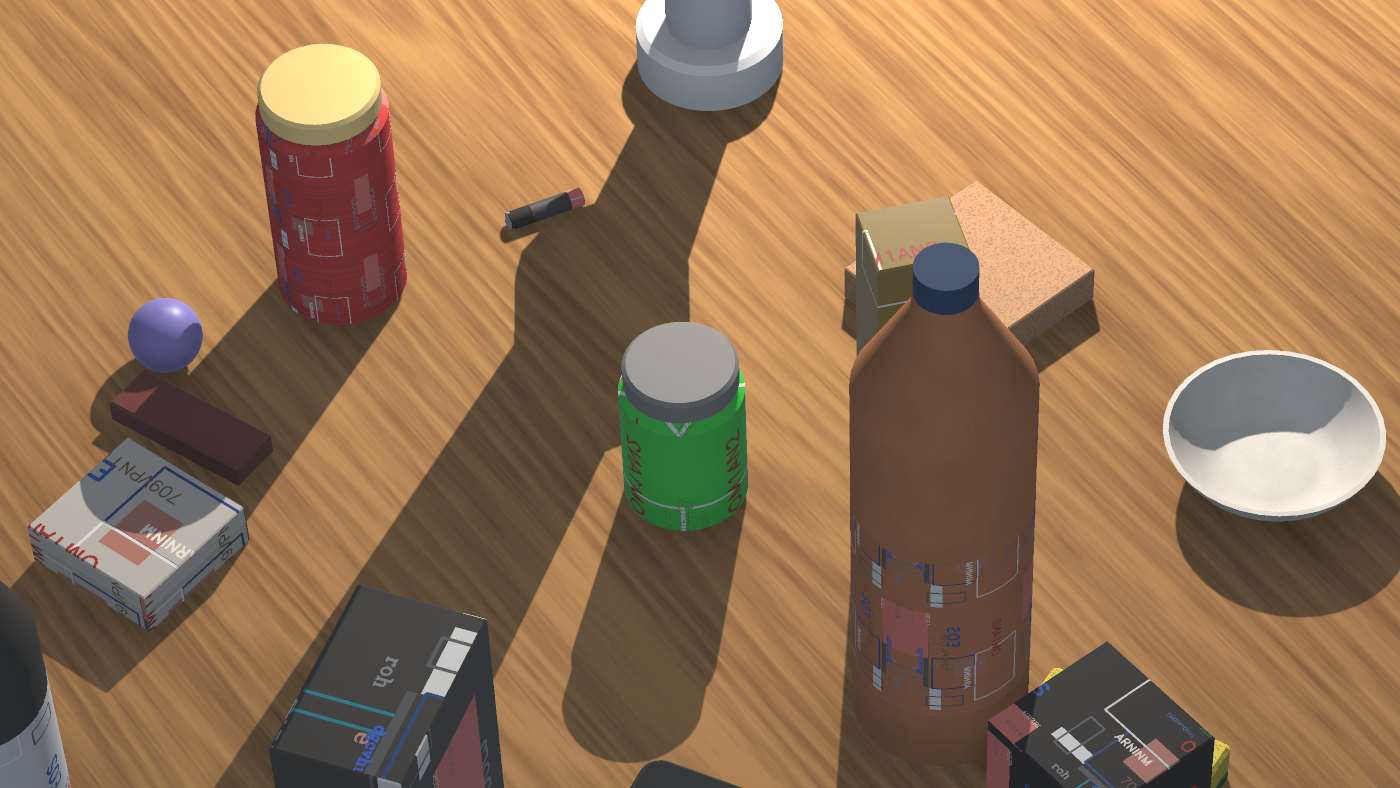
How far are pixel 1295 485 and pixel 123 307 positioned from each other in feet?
2.093

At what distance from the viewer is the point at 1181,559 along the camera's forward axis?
7.727ft

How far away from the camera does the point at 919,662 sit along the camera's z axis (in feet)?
7.260

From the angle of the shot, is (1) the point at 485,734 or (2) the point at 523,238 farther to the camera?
(2) the point at 523,238

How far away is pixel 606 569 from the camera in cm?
236.2

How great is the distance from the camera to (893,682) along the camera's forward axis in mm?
2233

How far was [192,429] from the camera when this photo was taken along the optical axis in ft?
7.925

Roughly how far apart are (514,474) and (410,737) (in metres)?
0.350

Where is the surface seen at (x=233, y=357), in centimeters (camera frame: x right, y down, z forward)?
(-25.0, -2.0, 246.9)

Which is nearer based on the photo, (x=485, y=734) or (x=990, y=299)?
(x=485, y=734)

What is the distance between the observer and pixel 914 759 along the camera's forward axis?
2.271 meters

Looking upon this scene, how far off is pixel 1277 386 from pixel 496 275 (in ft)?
1.403

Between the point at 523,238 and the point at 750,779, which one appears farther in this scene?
the point at 523,238

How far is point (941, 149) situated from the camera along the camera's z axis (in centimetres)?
255.9

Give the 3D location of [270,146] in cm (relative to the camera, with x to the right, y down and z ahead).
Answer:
(-22.3, -12.8, 239.0)

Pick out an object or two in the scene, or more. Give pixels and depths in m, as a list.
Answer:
- box (139, 534): 2.351 m

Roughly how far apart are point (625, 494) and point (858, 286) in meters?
0.191

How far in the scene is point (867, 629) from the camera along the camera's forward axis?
87.50 inches
